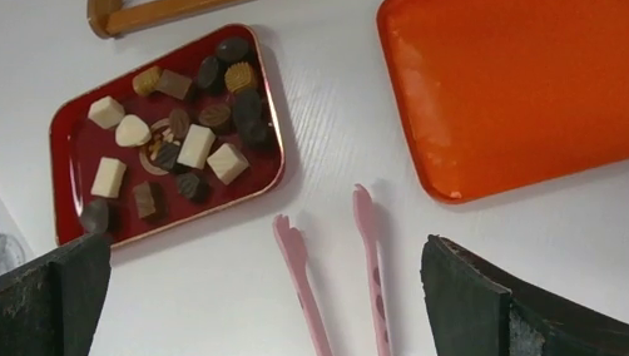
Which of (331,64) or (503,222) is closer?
(503,222)

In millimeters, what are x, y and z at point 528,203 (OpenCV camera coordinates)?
(148, 18, 386)

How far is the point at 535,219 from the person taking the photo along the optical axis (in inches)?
15.02

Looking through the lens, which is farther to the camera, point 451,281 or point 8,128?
point 8,128

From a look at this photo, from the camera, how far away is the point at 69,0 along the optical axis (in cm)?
60.7

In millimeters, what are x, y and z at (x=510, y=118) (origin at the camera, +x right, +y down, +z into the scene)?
(142, -43, 404)

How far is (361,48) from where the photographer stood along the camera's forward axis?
18.22 inches

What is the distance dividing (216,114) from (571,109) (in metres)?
0.280

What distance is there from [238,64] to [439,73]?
173 mm

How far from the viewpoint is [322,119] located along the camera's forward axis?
18.00 inches

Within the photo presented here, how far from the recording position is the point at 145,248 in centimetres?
48.3

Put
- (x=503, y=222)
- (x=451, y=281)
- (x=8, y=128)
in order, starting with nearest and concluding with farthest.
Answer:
(x=451, y=281)
(x=503, y=222)
(x=8, y=128)

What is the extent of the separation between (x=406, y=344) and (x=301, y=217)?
0.413ft

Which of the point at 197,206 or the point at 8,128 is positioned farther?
the point at 8,128

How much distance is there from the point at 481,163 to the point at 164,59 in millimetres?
305

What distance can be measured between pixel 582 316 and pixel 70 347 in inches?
4.16

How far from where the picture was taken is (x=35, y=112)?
1.898 feet

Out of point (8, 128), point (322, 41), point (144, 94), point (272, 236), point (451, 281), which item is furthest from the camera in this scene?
point (8, 128)

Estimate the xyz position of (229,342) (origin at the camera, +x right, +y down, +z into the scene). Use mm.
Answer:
(-69, 132, 432)

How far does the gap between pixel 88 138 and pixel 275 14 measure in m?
0.223

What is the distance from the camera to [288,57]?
48.5 centimetres

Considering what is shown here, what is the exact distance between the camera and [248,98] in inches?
18.39

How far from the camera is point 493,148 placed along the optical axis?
403mm
